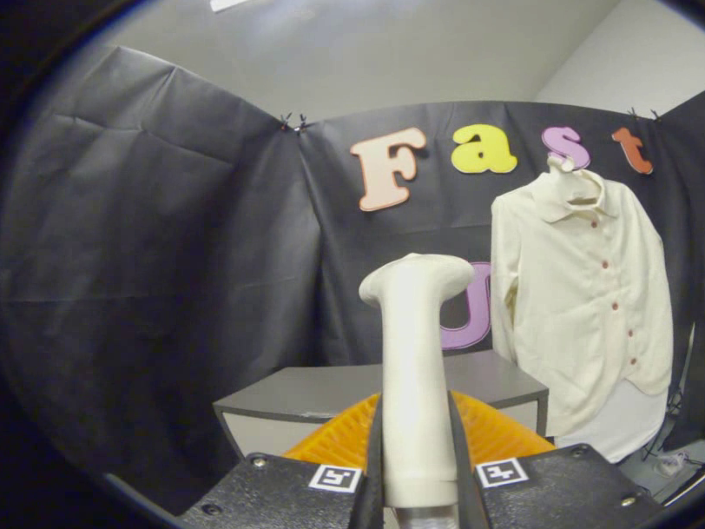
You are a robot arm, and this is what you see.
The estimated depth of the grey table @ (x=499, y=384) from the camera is 349 millimeters.
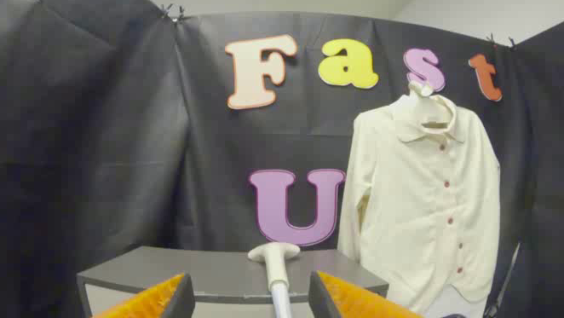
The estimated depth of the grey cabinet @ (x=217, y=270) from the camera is 482 millimeters.
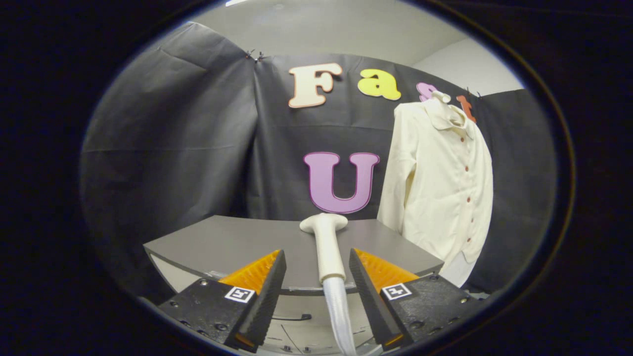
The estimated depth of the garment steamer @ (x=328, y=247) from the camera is 207 millimeters.
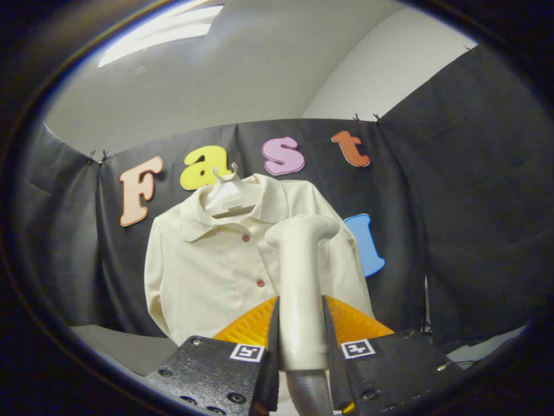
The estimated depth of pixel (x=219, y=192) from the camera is 397 millimeters.
